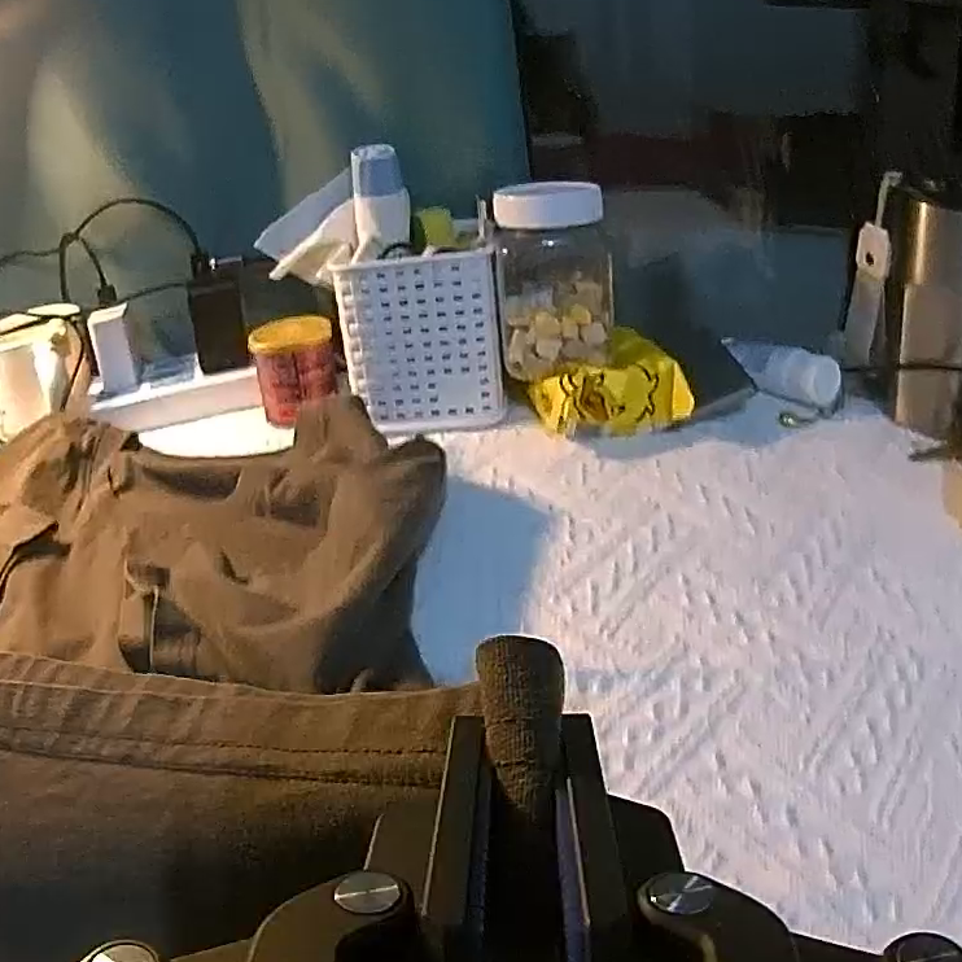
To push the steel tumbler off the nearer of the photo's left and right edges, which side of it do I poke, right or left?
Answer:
left
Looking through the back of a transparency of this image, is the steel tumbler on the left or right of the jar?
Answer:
left
